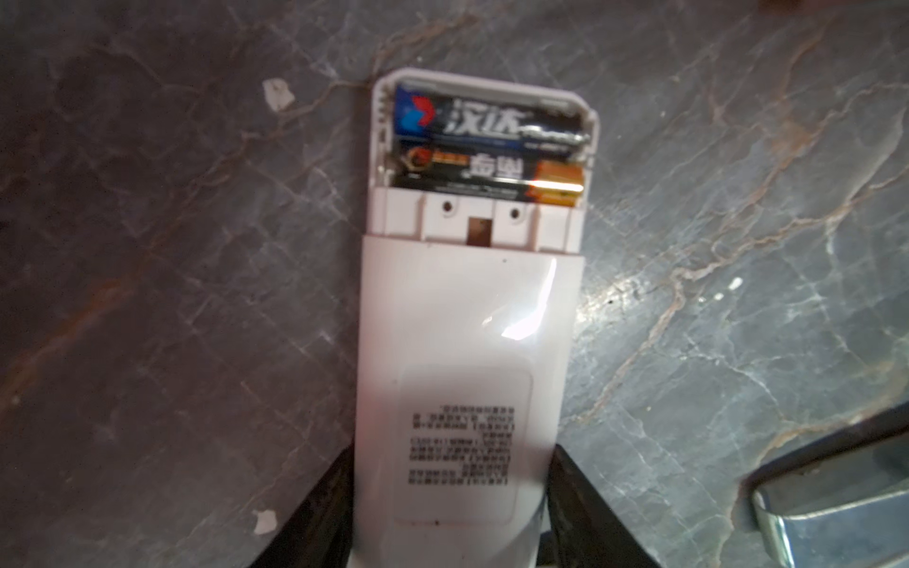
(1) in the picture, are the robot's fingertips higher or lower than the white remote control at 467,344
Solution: lower
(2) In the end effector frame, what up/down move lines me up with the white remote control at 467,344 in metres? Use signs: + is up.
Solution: 0.042
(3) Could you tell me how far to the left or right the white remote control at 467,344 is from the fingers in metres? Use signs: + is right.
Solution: 0.005
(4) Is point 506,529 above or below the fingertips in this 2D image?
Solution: below
